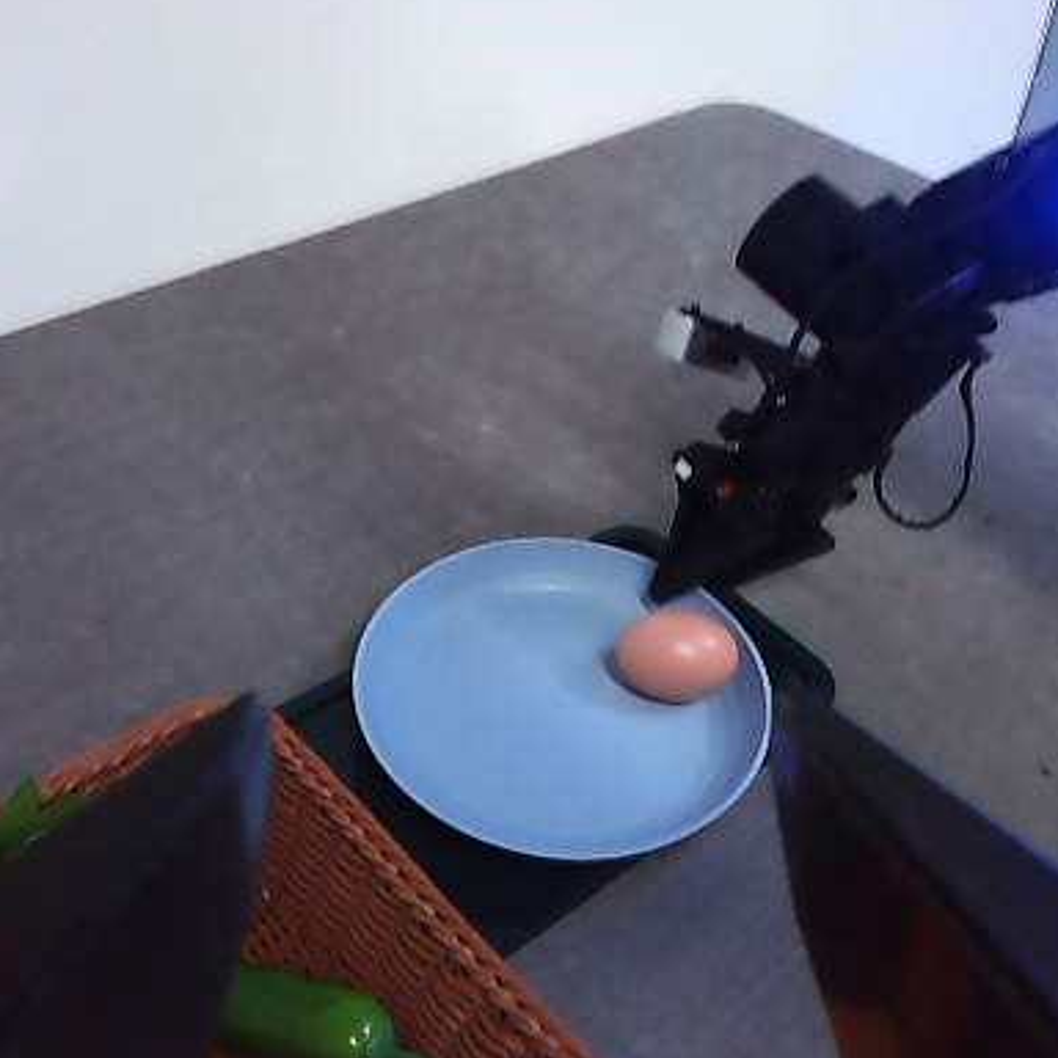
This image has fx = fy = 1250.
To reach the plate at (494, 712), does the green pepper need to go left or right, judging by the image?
right
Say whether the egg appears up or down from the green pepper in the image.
up
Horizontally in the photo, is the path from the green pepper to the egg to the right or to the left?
right
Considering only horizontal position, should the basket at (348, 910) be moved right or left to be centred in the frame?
right
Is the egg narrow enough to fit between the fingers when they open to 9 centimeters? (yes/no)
yes
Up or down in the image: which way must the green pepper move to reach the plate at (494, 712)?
up
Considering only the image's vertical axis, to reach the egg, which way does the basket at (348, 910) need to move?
up
